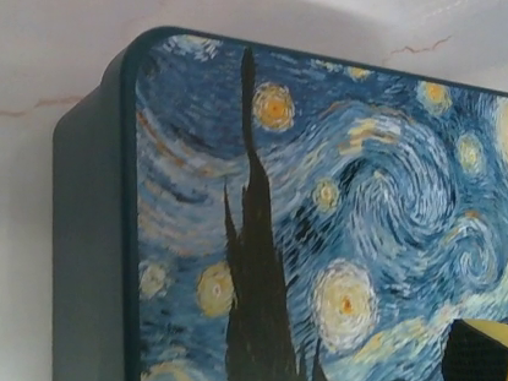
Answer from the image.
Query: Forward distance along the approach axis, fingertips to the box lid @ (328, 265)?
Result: Around 3.2 centimeters
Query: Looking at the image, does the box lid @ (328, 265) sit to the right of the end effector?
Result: Yes
